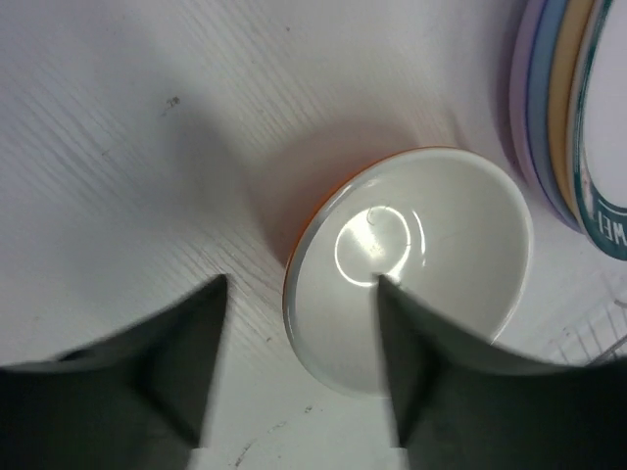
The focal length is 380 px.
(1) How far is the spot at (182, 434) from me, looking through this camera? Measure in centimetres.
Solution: about 10.2 cm
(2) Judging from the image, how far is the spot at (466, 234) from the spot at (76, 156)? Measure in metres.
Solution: about 0.177 m
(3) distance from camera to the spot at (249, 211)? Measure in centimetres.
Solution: about 18.4 cm
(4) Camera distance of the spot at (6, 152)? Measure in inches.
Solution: about 5.8 in
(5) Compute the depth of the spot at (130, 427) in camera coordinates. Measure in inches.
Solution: about 2.9 in
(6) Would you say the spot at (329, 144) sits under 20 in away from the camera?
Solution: yes
